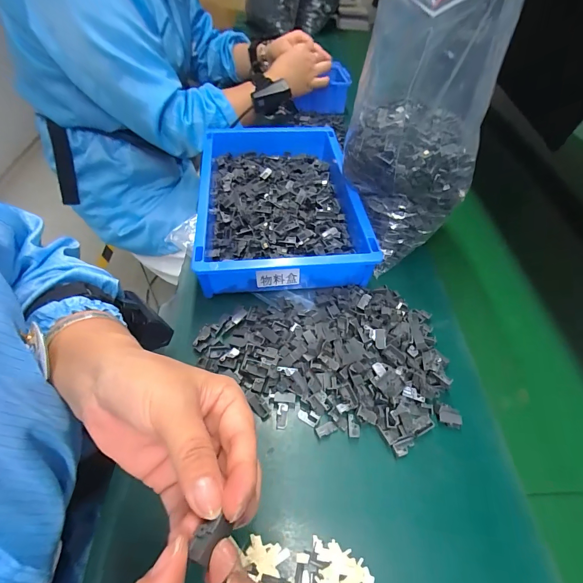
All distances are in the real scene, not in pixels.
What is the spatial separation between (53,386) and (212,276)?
0.173m

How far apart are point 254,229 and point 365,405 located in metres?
0.251

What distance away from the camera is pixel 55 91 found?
597mm

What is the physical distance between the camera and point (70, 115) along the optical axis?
630 millimetres

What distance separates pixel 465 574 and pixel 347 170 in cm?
41.6

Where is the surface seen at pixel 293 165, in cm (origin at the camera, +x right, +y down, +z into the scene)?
(0.4, -20.8, 53.0)

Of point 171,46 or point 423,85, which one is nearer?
point 423,85

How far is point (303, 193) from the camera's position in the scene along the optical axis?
45.8cm

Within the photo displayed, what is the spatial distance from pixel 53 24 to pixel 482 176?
0.854 metres

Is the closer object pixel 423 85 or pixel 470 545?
pixel 470 545

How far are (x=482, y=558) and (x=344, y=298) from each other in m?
0.258

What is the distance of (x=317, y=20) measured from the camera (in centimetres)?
108.6

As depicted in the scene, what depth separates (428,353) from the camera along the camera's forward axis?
33.7 centimetres

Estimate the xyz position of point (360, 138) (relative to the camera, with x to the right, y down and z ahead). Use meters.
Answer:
(0.082, -0.184, 0.387)

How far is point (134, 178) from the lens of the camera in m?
0.722

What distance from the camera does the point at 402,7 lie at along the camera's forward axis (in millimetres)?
257

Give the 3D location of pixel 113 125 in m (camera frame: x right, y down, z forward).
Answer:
(-0.345, -0.320, 0.623)

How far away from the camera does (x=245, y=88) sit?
23.52 inches

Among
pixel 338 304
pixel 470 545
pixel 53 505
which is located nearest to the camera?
pixel 53 505

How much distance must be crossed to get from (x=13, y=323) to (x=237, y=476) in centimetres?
16.3

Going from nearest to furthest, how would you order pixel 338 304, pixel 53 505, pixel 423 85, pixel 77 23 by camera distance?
pixel 53 505
pixel 423 85
pixel 338 304
pixel 77 23

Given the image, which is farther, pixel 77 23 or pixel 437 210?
pixel 77 23

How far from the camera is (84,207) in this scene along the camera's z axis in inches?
29.04
